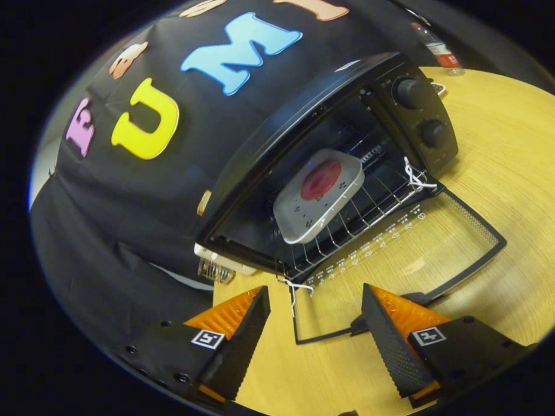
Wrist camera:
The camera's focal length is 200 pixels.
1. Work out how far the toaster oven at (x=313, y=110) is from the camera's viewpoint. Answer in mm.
I'd estimate 147 millimetres.
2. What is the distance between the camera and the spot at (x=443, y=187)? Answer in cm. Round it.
The depth is 15 centimetres.
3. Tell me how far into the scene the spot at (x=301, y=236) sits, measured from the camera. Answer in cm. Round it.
Maybe 24 centimetres.
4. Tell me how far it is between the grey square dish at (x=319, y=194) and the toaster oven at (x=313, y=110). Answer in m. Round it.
About 0.14 metres apart.
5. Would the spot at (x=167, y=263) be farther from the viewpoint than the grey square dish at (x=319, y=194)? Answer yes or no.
Yes
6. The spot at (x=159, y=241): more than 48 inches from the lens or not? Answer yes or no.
No
